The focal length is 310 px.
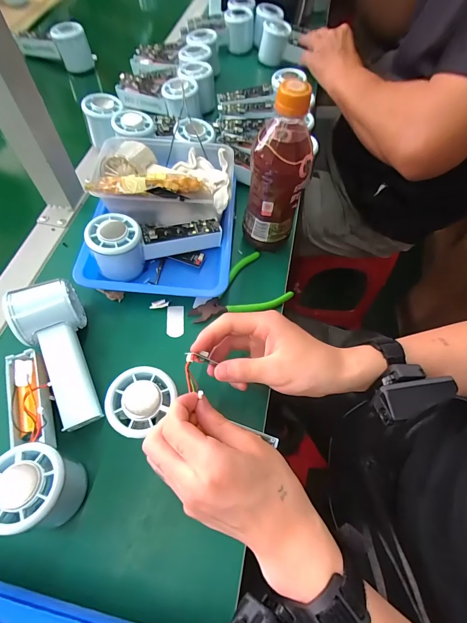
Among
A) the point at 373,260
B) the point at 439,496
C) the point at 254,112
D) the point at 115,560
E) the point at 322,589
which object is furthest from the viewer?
the point at 373,260

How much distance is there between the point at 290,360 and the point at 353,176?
0.512 meters

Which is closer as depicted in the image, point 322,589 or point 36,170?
point 322,589

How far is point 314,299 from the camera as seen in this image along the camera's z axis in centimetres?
99.2

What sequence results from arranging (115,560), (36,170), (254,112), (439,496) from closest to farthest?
1. (115,560)
2. (439,496)
3. (36,170)
4. (254,112)

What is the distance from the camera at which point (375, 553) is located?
0.306 metres

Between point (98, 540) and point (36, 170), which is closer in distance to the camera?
point (98, 540)

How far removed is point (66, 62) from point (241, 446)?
75.8 cm

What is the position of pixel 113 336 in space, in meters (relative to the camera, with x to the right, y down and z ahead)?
(-0.134, 0.028, 0.349)

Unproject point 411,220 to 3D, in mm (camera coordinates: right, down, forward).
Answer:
(365, -185, 636)

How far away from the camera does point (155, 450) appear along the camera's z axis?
0.222 metres

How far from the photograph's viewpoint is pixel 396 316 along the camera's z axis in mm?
1074

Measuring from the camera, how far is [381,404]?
26.9 cm

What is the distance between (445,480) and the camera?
300 millimetres

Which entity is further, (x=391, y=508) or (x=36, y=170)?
(x=36, y=170)

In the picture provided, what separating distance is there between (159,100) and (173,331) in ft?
1.312

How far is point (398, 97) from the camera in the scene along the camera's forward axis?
40.4cm

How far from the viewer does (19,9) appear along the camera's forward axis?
710 millimetres

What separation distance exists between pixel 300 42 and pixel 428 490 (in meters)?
0.767

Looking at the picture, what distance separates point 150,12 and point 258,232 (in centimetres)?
98.0

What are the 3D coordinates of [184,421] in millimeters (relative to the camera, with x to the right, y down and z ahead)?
(-35, 79, 223)

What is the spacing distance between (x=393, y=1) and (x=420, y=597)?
43.00 inches

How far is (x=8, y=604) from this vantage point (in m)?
0.205
